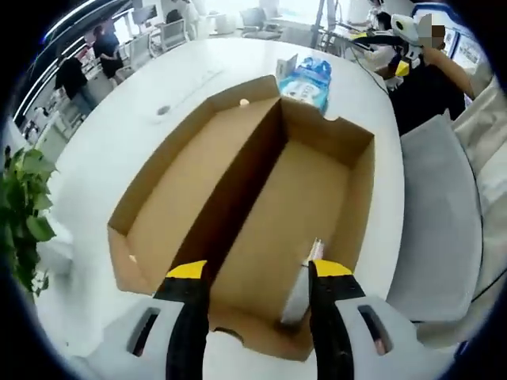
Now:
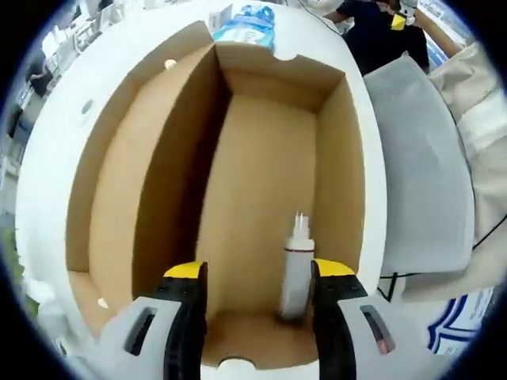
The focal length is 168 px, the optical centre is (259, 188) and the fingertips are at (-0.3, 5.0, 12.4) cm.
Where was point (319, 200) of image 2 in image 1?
[336, 234]
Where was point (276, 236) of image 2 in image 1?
[296, 253]
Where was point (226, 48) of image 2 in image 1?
[289, 104]
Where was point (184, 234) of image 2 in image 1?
[219, 239]
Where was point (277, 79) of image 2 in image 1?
[323, 133]
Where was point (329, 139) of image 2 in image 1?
[353, 188]
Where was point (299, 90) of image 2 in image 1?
[337, 145]
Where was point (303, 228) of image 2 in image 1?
[318, 251]
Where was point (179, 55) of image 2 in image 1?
[252, 99]
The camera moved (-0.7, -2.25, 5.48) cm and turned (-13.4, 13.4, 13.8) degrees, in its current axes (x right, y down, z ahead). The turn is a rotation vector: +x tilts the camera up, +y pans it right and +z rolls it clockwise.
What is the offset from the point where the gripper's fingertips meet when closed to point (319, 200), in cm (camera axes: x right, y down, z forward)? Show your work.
Same point in image 1: (336, 234)
Lens distortion: too large to triangulate
Depth ≈ 17.8 cm
Right of the camera ≈ 6.7 cm
Down from the camera ≈ 1.3 cm
From the fingertips = (right, down, depth) − fingertips = (6.7, 1.3, 17.8) − (-0.3, 5.0, 12.4) = (7.0, -3.7, 5.4) cm
Is that point where the fingertips would close? no
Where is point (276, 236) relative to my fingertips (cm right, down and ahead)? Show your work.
Same point in image 1: (296, 253)
Lens distortion: too large to triangulate
Depth ≈ 17.8 cm
Right of the camera ≈ 1.9 cm
Down from the camera ≈ 5.2 cm
From the fingertips = (right, down, depth) − fingertips = (1.9, 5.2, 17.8) − (-0.3, 5.0, 12.4) = (2.2, 0.2, 5.4) cm
Is that point where the fingertips would close? no
